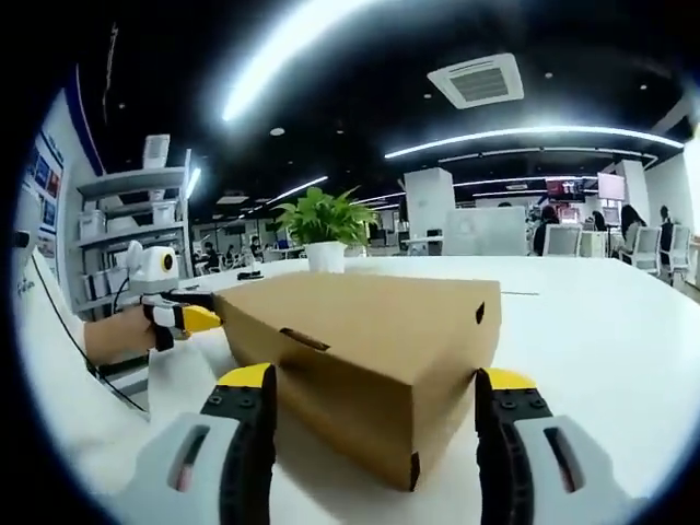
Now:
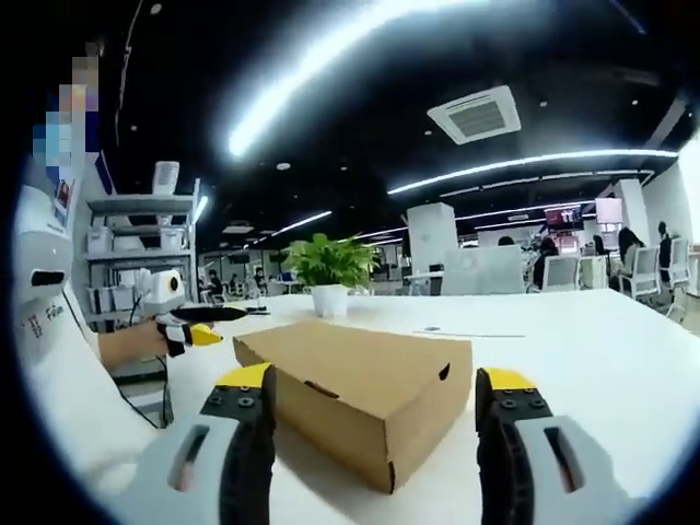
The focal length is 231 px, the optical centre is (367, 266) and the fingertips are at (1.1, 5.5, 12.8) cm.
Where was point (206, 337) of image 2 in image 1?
[201, 319]
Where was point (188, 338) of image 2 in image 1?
[179, 322]
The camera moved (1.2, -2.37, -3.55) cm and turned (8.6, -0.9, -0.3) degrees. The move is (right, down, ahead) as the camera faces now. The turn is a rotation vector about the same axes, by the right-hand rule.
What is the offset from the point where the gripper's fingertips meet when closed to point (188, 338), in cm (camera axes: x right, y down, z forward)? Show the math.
Match in image 1: (179, 322)
Lens distortion: too large to triangulate
Depth by eye ≈ 21.2 cm
Right of the camera ≈ -22.4 cm
Down from the camera ≈ 9.0 cm
Offset = (right, down, depth) − fingertips = (-22.4, 9.0, 21.2) − (1.1, 5.5, 12.8) = (-23.5, 3.5, 8.4) cm
Between the fingers? no
